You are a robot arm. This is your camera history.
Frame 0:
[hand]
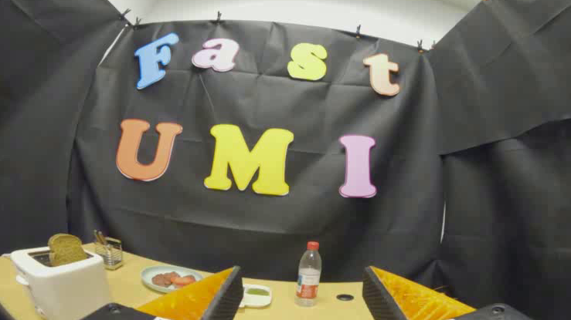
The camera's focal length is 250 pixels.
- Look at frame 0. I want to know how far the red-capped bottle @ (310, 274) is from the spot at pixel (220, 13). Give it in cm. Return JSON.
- {"estimate_cm": 148.1}
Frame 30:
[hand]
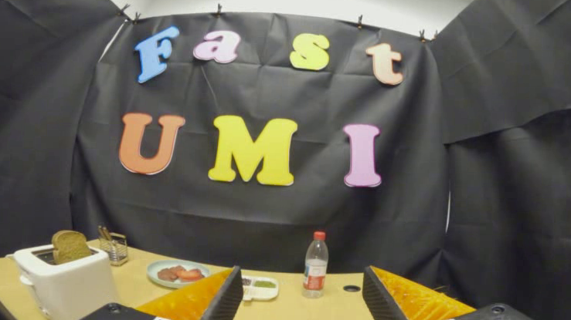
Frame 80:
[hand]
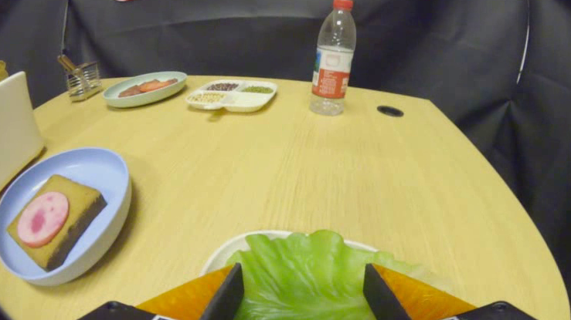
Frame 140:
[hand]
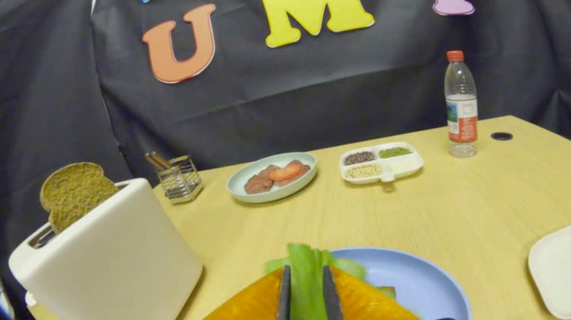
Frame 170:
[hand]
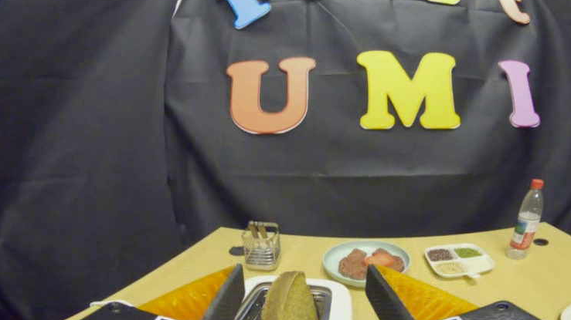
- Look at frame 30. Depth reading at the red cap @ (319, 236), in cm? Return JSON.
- {"estimate_cm": 62.9}
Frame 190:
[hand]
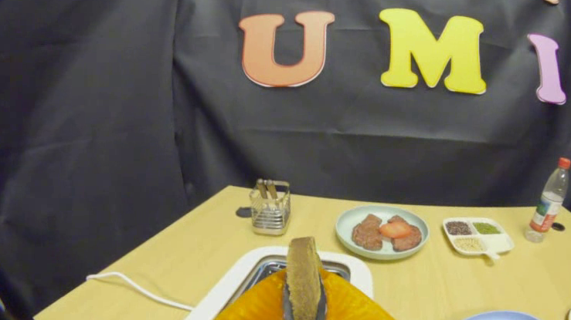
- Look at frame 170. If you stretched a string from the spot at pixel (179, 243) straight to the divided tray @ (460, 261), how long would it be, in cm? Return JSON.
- {"estimate_cm": 95.7}
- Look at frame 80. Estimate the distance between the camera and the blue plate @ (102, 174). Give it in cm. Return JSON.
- {"estimate_cm": 23.9}
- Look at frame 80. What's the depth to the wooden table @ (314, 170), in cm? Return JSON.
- {"estimate_cm": 28.2}
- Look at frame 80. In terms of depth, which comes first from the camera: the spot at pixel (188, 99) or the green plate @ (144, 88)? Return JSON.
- {"estimate": "spot at pixel (188, 99)"}
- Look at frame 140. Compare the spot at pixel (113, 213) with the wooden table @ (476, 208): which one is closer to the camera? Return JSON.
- {"estimate": "spot at pixel (113, 213)"}
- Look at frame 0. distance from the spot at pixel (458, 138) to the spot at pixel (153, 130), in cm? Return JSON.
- {"estimate_cm": 137.4}
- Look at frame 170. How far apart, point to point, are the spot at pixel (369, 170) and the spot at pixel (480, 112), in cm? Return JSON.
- {"estimate_cm": 47.5}
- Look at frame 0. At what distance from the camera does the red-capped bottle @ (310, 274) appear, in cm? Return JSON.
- {"estimate_cm": 59.9}
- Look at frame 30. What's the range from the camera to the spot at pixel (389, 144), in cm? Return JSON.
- {"estimate_cm": 101.5}
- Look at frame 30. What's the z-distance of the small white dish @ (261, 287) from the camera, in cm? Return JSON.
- {"estimate_cm": 63.5}
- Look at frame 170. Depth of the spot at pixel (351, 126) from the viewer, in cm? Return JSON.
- {"estimate_cm": 79.1}
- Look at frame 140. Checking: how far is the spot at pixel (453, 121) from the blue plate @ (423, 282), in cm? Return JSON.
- {"estimate_cm": 36.2}
